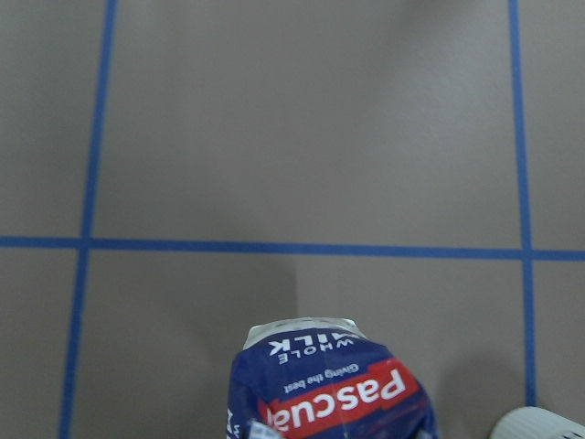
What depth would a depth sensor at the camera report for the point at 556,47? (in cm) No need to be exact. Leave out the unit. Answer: 39
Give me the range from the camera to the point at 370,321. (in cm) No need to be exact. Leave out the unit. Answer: 36
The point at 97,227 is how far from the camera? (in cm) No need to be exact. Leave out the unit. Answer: 36
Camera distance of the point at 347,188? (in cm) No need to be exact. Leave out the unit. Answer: 37
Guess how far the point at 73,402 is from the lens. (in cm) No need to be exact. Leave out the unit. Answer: 34
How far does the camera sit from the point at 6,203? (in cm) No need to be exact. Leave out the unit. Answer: 36
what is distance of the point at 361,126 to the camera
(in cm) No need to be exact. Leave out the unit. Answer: 37
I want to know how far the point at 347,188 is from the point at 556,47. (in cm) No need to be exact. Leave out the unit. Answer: 24
